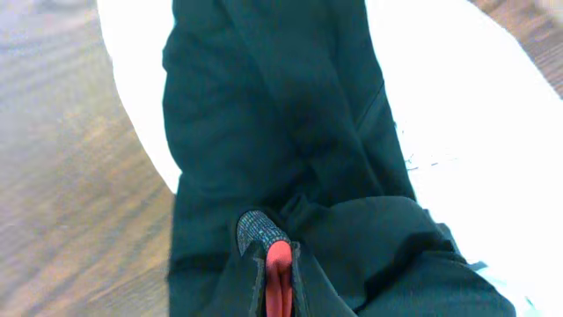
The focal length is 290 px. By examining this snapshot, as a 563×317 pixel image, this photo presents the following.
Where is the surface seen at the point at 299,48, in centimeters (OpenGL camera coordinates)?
(1.5, 8.0, -21.1)

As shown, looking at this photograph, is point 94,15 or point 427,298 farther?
point 94,15

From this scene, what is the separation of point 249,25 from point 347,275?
184 mm

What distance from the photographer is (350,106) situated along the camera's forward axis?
0.203m

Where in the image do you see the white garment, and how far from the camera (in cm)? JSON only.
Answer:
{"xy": [456, 114], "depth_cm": 21.4}

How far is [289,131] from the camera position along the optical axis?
0.647 feet

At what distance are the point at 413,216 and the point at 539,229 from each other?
0.098 m

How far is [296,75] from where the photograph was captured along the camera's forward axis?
0.669 ft

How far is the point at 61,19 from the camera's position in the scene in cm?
26.7

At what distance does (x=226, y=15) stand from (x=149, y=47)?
6.8 centimetres

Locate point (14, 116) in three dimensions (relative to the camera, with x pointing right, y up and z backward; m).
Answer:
(-0.227, 0.035, -0.243)

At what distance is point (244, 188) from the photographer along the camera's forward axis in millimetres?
192

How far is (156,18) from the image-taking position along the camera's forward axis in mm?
231

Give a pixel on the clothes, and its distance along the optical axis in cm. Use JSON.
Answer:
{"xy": [263, 114], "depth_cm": 20.6}

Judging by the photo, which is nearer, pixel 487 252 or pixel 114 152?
pixel 487 252

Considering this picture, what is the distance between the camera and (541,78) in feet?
0.701

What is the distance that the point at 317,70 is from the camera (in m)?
0.206

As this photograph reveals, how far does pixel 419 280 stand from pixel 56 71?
0.320 metres
